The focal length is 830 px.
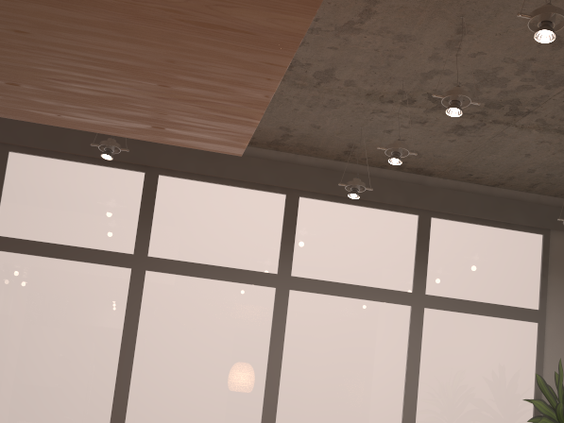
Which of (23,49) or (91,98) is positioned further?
(91,98)

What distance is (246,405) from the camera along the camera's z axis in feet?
18.7

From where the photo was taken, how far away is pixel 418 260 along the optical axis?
617cm

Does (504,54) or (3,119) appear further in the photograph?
(3,119)

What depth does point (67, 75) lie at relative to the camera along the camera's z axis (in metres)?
2.99

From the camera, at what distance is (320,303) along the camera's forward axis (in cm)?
596

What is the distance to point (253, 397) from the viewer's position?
5.73m

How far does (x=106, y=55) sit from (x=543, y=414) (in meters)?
4.15

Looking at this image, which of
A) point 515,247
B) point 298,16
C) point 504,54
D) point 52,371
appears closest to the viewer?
point 298,16

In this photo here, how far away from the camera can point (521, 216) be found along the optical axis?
6.36m

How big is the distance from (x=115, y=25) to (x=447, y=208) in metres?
4.12

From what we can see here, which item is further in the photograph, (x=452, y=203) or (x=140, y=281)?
(x=452, y=203)

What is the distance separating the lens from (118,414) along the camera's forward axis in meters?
5.52

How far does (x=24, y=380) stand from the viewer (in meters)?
5.47

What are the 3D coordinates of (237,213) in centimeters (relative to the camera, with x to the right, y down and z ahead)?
(-32, 2, 598)

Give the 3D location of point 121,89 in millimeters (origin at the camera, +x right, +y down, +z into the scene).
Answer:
(-581, -441, 3070)

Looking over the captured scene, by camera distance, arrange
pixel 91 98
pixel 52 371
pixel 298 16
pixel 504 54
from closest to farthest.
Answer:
1. pixel 298 16
2. pixel 91 98
3. pixel 504 54
4. pixel 52 371

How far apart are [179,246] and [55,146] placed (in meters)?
1.09

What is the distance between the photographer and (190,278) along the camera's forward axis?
5.82m

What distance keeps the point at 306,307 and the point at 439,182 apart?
1426mm

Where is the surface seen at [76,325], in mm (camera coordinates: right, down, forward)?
(-1387, 768, 5604)

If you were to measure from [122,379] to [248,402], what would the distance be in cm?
88

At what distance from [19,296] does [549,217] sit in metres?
3.94
